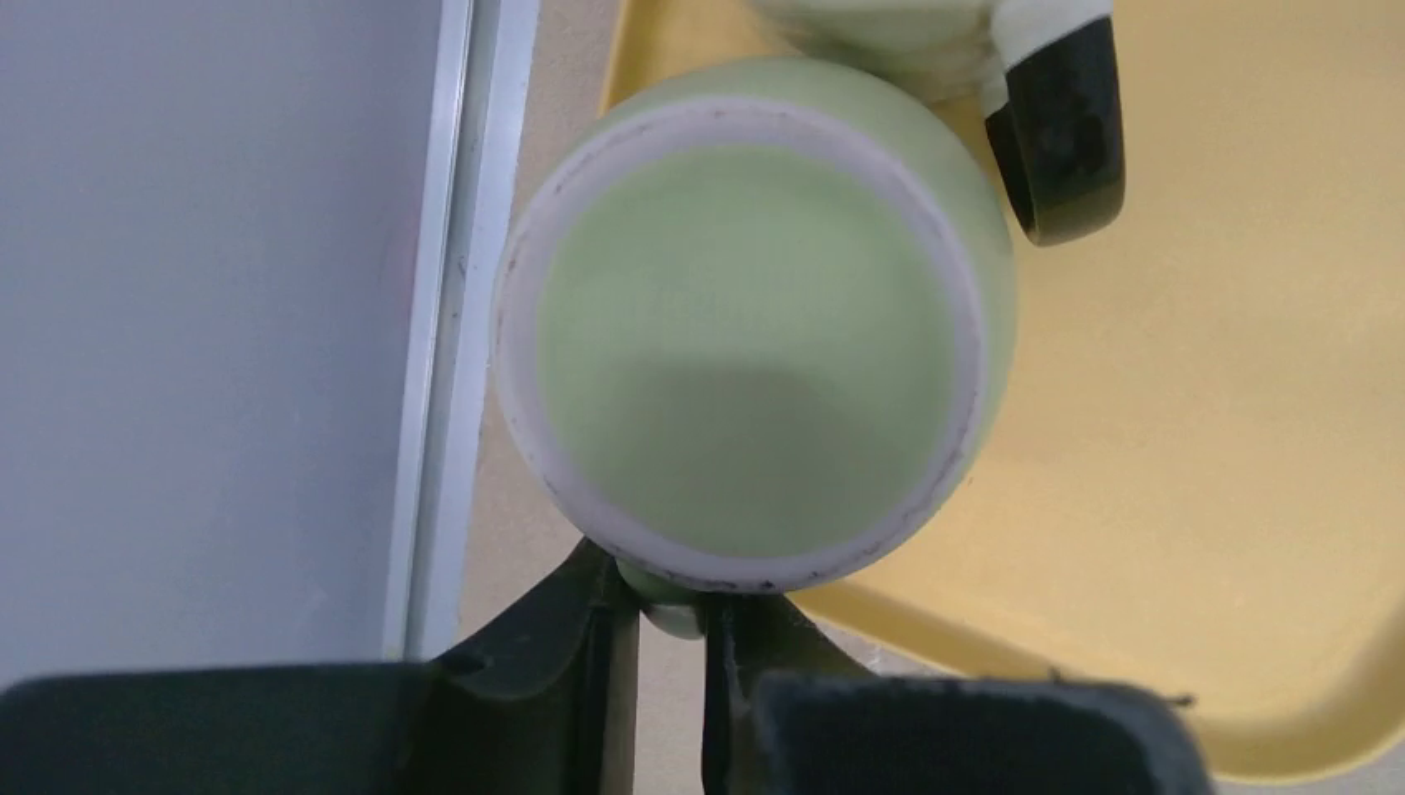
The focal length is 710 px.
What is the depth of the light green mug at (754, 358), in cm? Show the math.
True size: about 6.3 cm
Edge pixels: (754, 60), (754, 592)
Size in pixels = 592 - 60 = 532 px
Depth = focal length * true size / size in pixels = 710 * 6.3 / 532 = 8.4 cm
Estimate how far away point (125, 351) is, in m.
0.175
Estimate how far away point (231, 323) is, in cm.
19.9
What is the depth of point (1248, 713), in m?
0.177
